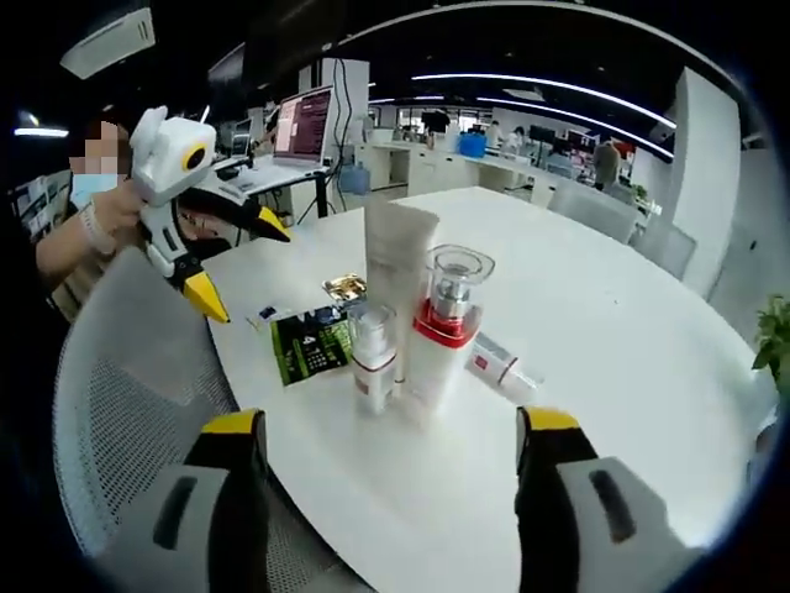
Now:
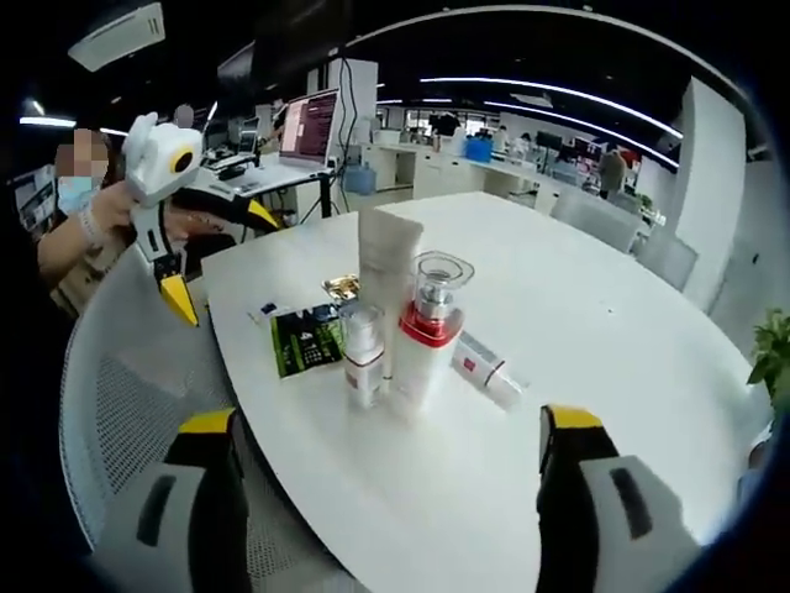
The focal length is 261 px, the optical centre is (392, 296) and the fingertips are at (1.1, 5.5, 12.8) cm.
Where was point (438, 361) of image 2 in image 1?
[455, 361]
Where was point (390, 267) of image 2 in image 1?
[402, 263]
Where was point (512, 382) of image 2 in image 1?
[526, 378]
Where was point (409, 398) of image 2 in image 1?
[423, 401]
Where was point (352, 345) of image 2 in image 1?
[362, 348]
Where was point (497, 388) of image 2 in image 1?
[510, 385]
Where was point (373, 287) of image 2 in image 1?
[382, 285]
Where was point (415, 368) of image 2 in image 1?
[430, 370]
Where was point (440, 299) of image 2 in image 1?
[458, 295]
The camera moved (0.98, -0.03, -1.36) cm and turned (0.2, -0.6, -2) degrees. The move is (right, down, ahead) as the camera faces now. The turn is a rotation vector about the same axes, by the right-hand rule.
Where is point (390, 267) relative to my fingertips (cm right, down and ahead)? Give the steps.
Same point in image 1: (402, 263)
Lens distortion: small
Corrected for the turn = (402, 263) rotated by (-0.2, 0.6, 2) degrees = (406, 264)
Parallax in x = 406 - 390 = 16 px
Pixels from centre = 406 - 392 = 14 px
Depth = (focal length × move right - pixels from centre × move ahead) / parallax = (261 × 0.98 - 14 × (-1.36)) / 16 = (255.78 - (-19.04)) / 16 = 274.82 / 16 = 17.2 cm
Right of the camera = (x - centre x) × depth / focal length = (390 - 392) × 17.2 / 261 = -0.1 cm
Down from the camera = (y - centre y) × depth / focal length = (267 - 296) × 17.2 / 261 = -1.9 cm
Offset = (right, down, depth) - fingertips = (-0.1, -1.9, 17.2) - (1.1, 5.5, 12.8) = (-1.2, -7.4, 4.4) cm
Would the fingertips close on that exact spot? no
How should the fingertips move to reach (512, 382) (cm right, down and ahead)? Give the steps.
Same point in image 1: (526, 378)
Lens distortion: too large to triangulate
Depth by eye ≈ 25.4 cm
Right of the camera ≈ 13.2 cm
Down from the camera ≈ 9.4 cm
Offset = (right, down, depth) - fingertips = (13.2, 9.4, 25.4) - (1.1, 5.5, 12.8) = (12.1, 3.9, 12.6) cm
Would the fingertips close on that exact spot? no
